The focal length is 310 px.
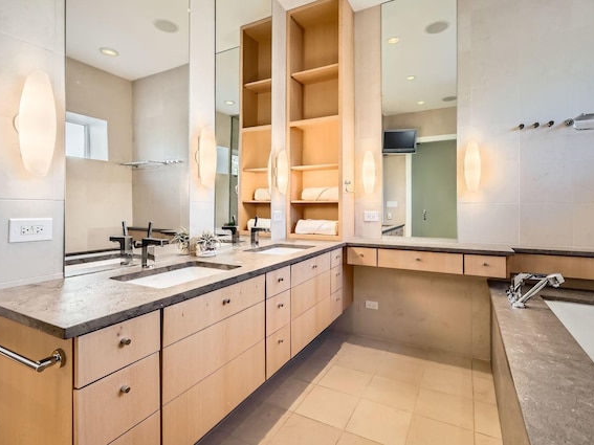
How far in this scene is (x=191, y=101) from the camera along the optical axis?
6.91 ft

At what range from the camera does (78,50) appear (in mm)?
1492

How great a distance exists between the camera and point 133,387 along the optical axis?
3.49 ft

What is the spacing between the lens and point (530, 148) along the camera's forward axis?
7.90 ft

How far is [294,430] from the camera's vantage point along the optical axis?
1795 mm

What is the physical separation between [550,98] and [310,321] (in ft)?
8.13

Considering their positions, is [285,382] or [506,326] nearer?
[506,326]

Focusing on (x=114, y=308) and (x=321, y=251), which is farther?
(x=321, y=251)

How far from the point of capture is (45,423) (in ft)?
3.30

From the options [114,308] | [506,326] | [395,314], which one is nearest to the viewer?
[114,308]

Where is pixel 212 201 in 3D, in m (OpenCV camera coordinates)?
(-0.62, -0.15, 2.31)

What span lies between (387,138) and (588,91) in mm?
1489

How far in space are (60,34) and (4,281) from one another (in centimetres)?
109

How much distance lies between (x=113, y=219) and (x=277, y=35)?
7.38ft

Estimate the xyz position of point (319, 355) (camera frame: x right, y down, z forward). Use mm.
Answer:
(194, 1153, 2715)

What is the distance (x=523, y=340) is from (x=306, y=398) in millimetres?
1345

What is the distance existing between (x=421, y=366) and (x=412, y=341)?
385 mm

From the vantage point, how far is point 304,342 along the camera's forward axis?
2.19m

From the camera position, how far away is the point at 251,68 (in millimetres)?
2792

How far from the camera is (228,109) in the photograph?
2.50 metres

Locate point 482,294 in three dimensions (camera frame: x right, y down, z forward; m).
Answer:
(1.59, 0.62, 2.64)

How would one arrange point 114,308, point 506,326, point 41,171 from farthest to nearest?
point 506,326 → point 41,171 → point 114,308

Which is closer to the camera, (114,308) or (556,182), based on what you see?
(114,308)
